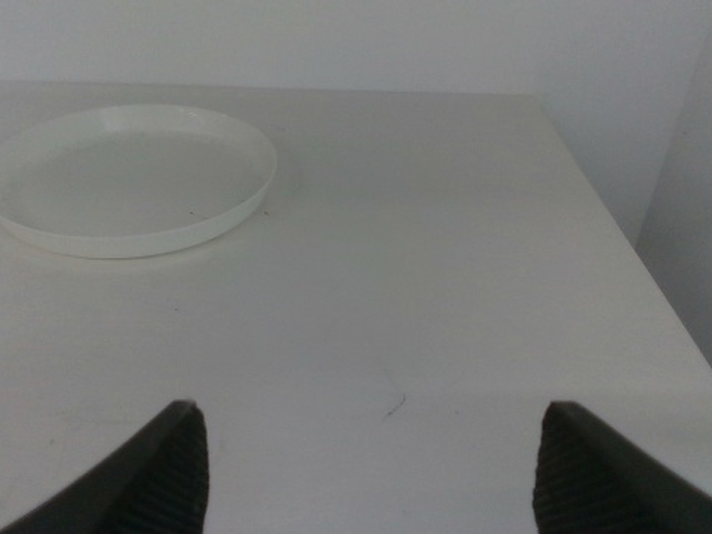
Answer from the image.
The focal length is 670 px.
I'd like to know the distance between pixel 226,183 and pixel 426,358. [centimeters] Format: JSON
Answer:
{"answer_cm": 20.6}
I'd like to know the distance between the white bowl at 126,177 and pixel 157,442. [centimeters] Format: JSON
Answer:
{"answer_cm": 40.3}
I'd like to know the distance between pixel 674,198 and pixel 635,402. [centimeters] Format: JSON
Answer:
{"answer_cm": 39.1}
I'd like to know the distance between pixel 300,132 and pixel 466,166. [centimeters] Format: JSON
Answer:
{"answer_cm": 13.5}
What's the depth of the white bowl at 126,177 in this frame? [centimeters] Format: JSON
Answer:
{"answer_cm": 46.6}
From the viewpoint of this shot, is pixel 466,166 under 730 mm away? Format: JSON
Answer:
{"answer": true}
